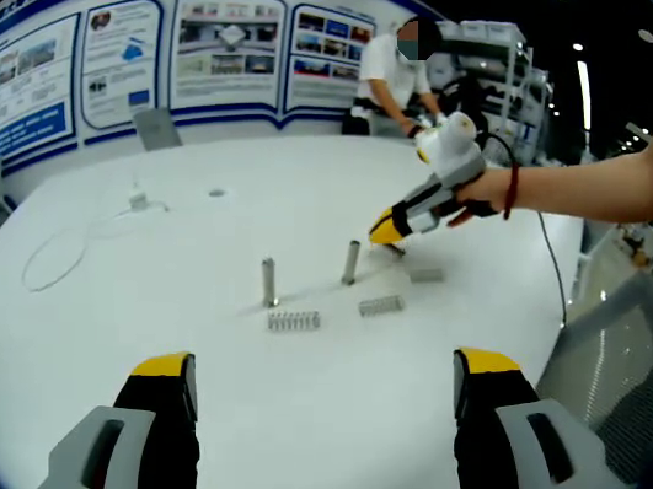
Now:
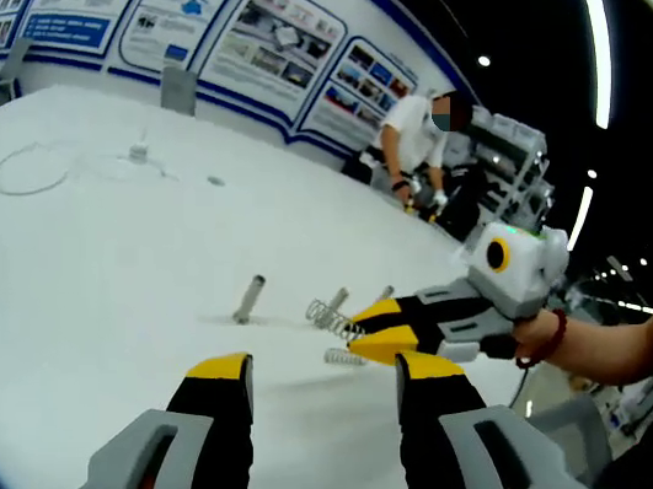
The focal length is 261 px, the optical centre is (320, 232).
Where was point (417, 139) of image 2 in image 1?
[398, 75]
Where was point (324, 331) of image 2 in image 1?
[351, 286]
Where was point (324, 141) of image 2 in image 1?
[313, 112]
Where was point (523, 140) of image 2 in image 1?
[498, 37]
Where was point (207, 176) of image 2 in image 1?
[207, 192]
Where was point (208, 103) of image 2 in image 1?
[190, 126]
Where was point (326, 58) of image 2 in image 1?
[279, 37]
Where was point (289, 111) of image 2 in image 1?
[268, 99]
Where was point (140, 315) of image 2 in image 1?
[180, 332]
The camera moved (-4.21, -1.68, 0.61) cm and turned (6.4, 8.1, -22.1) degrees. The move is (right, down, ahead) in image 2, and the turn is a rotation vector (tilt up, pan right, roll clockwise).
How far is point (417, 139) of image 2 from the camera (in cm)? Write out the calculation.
Match in image 1: (398, 75)
Lens distortion: too large to triangulate
Depth by eye ≈ 146.3 cm
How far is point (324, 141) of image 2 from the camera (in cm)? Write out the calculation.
Match in image 1: (313, 112)
Lens distortion: too large to triangulate
Depth by eye ≈ 244.3 cm
